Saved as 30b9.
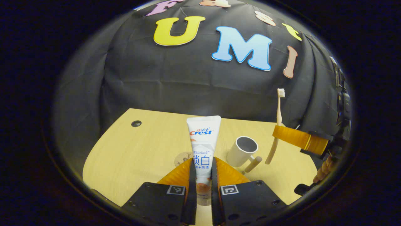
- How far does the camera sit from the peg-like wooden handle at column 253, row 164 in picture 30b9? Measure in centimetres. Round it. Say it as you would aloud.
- twenty-three centimetres
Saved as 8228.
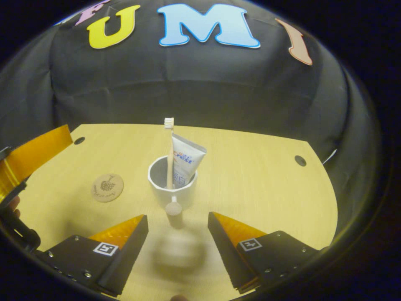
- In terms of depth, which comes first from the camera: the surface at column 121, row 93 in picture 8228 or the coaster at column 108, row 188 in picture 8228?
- the coaster at column 108, row 188 in picture 8228
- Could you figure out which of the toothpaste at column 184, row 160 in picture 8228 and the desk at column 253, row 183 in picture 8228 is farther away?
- the desk
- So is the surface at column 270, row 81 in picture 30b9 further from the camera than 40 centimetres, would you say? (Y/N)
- Y
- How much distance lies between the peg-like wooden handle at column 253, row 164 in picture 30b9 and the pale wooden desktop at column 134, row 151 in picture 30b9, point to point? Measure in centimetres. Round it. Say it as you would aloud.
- forty-three centimetres
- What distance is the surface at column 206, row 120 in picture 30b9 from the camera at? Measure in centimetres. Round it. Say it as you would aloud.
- eleven centimetres
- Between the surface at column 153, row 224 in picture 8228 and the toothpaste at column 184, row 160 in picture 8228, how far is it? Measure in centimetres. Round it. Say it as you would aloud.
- seventeen centimetres
